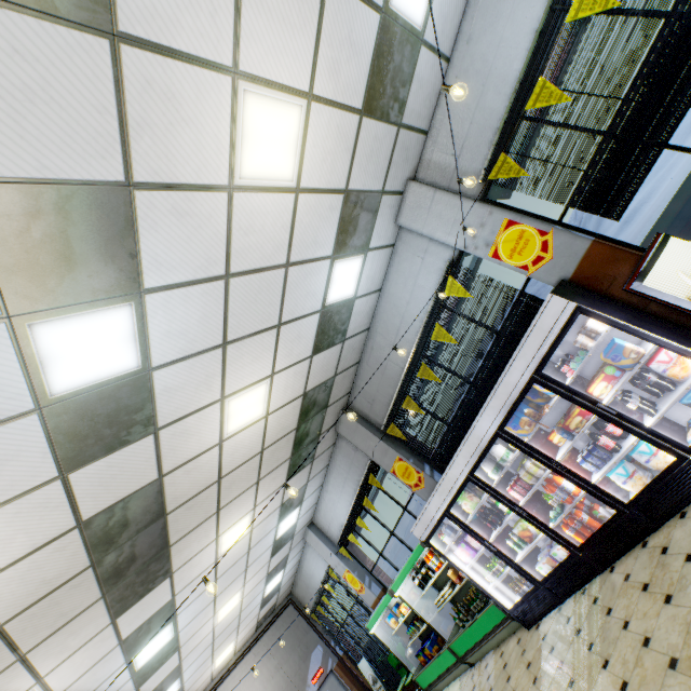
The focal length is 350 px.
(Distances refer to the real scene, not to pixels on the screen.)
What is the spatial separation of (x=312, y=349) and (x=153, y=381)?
105 inches

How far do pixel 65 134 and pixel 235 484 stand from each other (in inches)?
214

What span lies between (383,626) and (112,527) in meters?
9.95

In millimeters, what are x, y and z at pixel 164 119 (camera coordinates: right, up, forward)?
(-1344, 1681, 2568)

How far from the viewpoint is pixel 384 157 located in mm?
4812

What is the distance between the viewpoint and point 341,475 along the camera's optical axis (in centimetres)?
940

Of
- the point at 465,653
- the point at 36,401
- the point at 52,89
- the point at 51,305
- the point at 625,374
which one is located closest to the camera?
the point at 52,89

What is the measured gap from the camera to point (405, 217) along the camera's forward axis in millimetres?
5746

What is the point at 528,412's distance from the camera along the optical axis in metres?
4.87

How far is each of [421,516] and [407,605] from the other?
2.99m

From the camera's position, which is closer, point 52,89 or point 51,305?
point 52,89

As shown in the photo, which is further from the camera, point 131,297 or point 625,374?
point 625,374

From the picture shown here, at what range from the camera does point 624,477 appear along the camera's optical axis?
4.29 m

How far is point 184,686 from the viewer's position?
930cm

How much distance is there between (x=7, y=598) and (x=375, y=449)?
6031mm

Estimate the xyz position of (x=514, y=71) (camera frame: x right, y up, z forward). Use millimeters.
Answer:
(2191, 3549, 4480)

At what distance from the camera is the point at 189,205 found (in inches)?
119

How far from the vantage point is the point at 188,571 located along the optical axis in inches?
249

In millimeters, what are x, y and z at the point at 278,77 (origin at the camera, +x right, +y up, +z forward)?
(-601, 2390, 3078)

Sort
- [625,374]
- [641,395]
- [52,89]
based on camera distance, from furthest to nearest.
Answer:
1. [641,395]
2. [625,374]
3. [52,89]

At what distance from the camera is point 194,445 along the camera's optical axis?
15.4 feet

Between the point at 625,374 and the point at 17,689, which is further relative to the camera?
the point at 17,689

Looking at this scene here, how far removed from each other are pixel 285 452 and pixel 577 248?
19.7 ft
